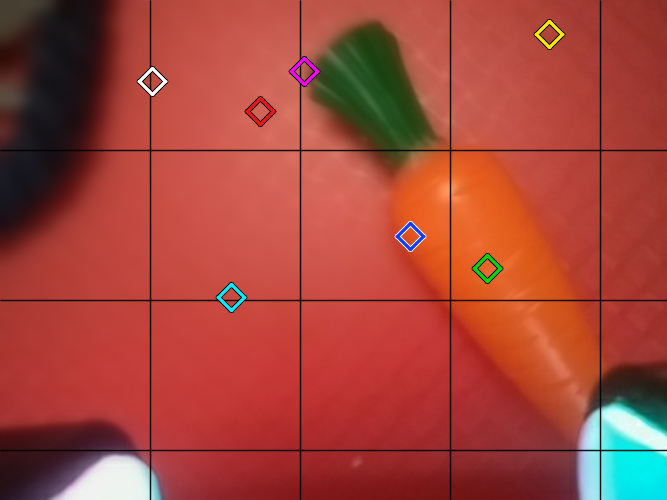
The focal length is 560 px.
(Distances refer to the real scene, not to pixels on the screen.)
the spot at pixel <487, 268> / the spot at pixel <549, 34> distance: 6.6 cm
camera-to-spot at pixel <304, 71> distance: 14.9 cm
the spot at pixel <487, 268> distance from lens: 13.2 cm
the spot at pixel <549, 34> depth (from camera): 14.2 cm
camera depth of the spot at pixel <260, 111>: 15.1 cm
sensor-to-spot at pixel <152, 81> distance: 15.4 cm
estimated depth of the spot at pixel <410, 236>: 13.8 cm
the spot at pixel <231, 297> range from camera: 15.1 cm
